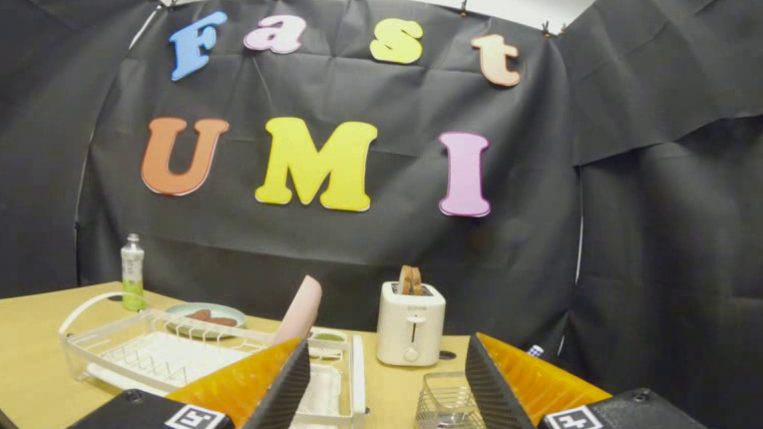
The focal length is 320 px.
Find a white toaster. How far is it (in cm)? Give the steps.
Position in the image: (412, 314)
Edges: (378, 321), (442, 328)
Span in pixels = √((442 - 378)² + (328 - 321)²) = 64 px
Real span ≈ 12.2 cm
Depth = focal length × real span / span in pixels = 320 × 12.2 / 64 = 61.0 cm
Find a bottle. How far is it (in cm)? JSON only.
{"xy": [133, 254], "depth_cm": 56.1}
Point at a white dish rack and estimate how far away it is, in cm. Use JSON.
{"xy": [151, 351], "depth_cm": 38.1}
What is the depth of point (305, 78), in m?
0.96
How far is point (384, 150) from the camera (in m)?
0.97
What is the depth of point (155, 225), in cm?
81.5
